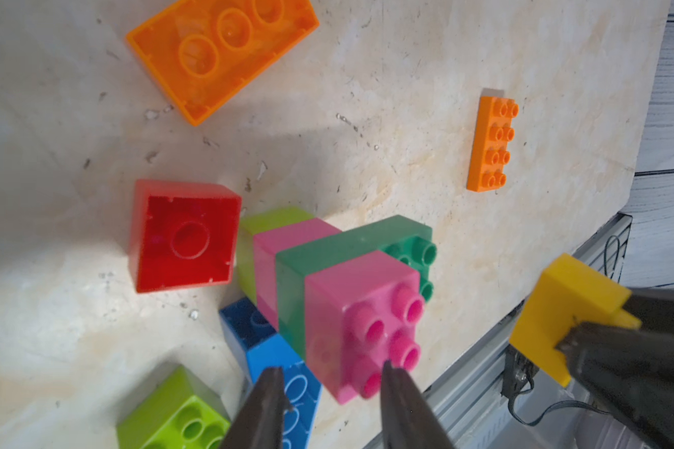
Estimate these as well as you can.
> Could you estimate how far the pink square brick located at (365, 304) is from the camera? No need to be exact.
4 in
> From this vantage point, how far off is the orange brick located at (227, 31)? No need to be exact.
5 in
> Is the pink square brick located at (365, 304) small enough across to fit a 2 in opening? (Y/N)
Y
